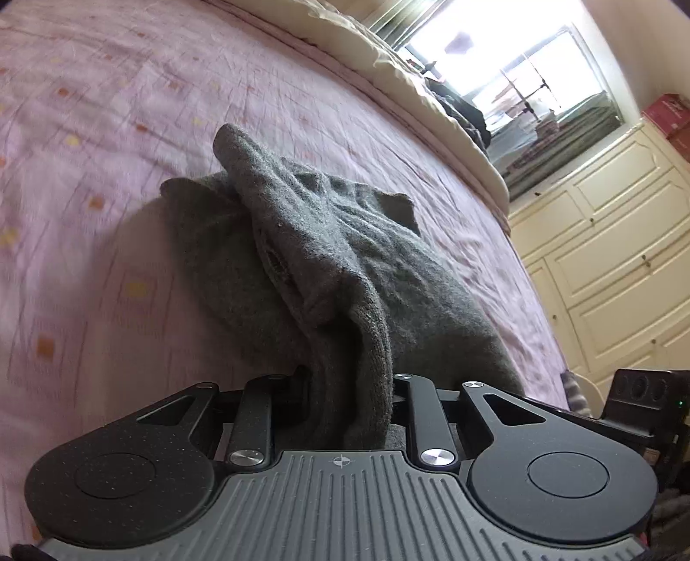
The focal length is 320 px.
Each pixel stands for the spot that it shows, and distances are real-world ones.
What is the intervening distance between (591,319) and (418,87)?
1.705 meters

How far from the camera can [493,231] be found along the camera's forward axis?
0.817 meters

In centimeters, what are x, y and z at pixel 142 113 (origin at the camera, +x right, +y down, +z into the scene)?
(-15.5, -13.0, 18.9)

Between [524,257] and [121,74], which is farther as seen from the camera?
[524,257]

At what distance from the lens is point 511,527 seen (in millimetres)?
38

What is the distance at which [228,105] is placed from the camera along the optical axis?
0.894ft

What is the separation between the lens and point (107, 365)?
0.357 ft

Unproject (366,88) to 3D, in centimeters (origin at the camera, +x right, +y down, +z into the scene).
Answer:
(5.3, -46.4, 68.0)

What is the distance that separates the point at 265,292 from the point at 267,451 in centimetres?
9.5

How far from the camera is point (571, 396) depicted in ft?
1.917

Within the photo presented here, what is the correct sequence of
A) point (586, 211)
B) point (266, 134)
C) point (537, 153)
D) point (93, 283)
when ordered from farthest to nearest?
point (537, 153)
point (586, 211)
point (266, 134)
point (93, 283)

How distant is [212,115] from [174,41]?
0.165 m

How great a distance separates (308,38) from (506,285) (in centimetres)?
69.2

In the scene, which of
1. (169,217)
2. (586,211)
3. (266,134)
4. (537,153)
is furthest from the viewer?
(537,153)

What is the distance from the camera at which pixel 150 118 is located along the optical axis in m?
0.193

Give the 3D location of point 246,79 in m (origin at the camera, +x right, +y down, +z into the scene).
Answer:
(-0.120, -0.251, 0.332)

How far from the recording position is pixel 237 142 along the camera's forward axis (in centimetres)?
14.2

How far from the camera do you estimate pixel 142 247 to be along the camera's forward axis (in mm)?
147

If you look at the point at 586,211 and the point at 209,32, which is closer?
the point at 209,32

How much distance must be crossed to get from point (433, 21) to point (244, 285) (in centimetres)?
276.9

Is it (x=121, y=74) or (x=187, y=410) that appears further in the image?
(x=121, y=74)

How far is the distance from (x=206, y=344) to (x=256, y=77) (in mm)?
362

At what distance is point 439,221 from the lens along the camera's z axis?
1.700ft
